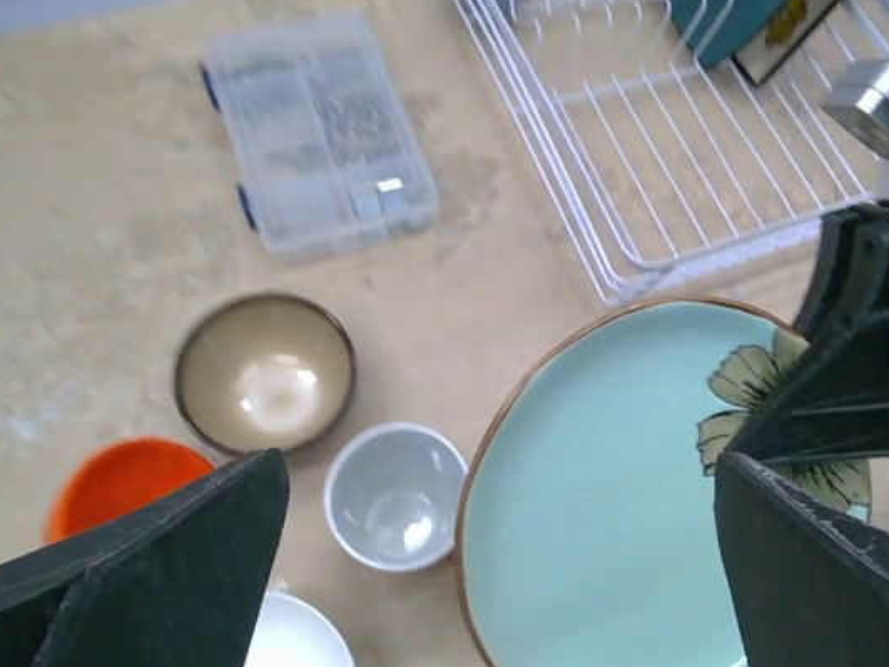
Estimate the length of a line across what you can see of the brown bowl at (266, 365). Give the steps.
Real size: about 11.1 cm
Opposite edges: (175, 379), (355, 366)
Size in pixels = sqrt((355 - 175)^2 + (379 - 366)^2) = 180 px
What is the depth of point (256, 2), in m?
0.65
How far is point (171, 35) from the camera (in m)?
0.62
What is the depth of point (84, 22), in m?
0.62
